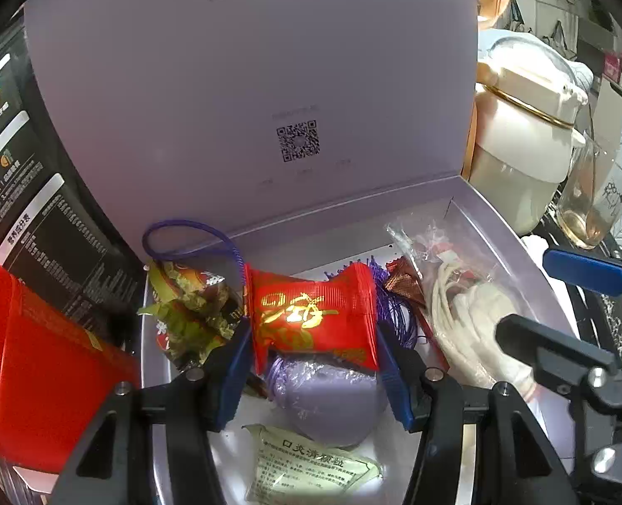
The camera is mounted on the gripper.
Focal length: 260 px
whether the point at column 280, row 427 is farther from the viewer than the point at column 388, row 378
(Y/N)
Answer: Y
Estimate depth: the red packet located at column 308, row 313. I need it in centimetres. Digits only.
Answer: 9.5
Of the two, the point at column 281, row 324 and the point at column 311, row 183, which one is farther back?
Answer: point at column 311, row 183
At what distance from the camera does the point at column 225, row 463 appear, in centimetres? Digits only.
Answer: 10.9
